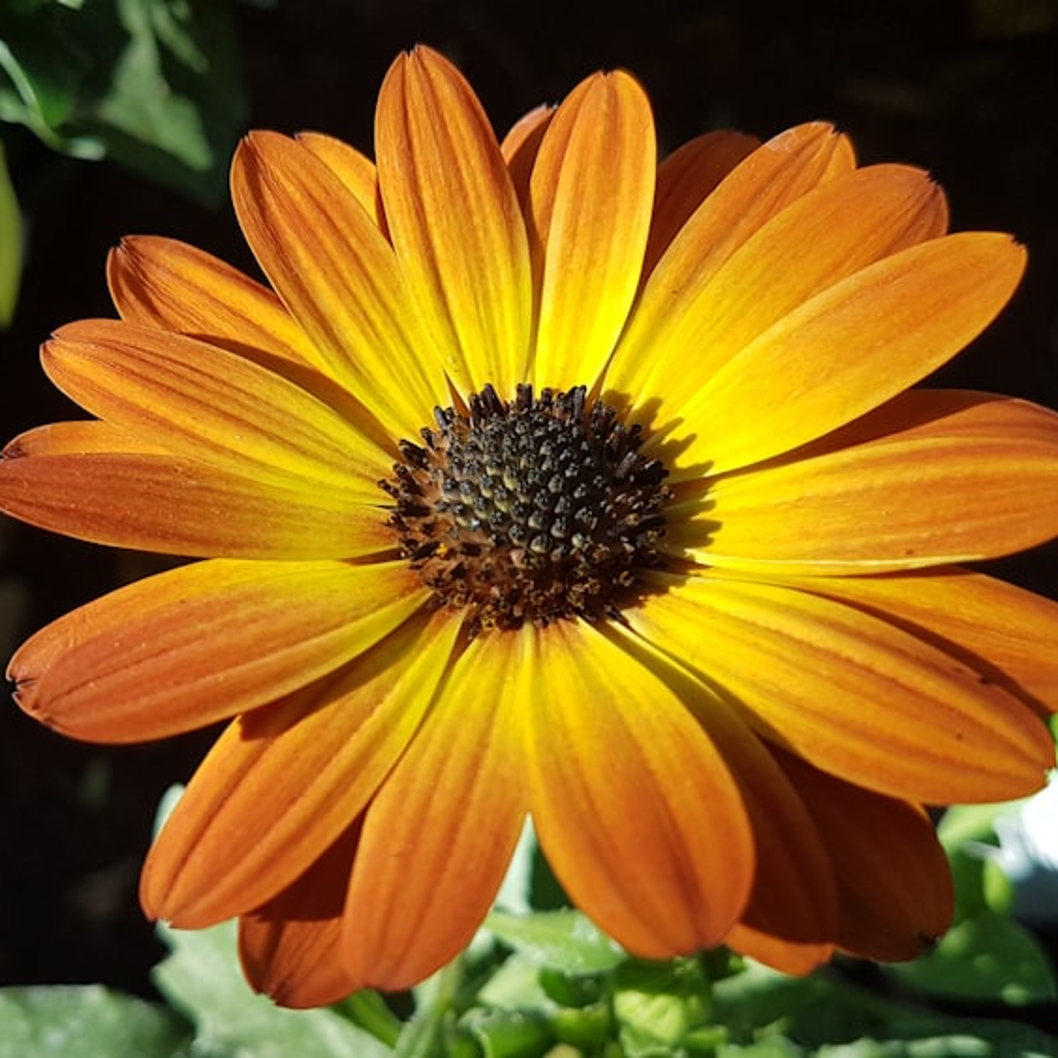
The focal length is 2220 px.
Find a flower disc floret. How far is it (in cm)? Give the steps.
Pixel: (529, 508)
Edges: (393, 500), (664, 519)
Apparent size = √((664 - 393)² + (519 - 500)²) = 272 px
True size ≈ 1.7 cm
Depth = focal length · true size / apparent size = 2220 · 1.7 / 272 = 13.9 cm
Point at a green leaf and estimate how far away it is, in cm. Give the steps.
Pixel: (983, 964)
Edges: (889, 966), (1051, 966)
Apparent size = 1051 - 889 = 162 px
True size ≈ 1.2 cm
Depth = focal length · true size / apparent size = 2220 · 1.2 / 162 = 16.4 cm
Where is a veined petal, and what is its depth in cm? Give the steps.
Pixel: (854, 690)
Edges: (647, 600), (1042, 777)
Apparent size = √((1042 - 647)² + (777 - 600)²) = 433 px
True size ≈ 2.3 cm
Depth = focal length · true size / apparent size = 2220 · 2.3 / 433 = 11.8 cm
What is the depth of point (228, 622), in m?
0.12
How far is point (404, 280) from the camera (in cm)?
13.4
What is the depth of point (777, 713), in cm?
11.8
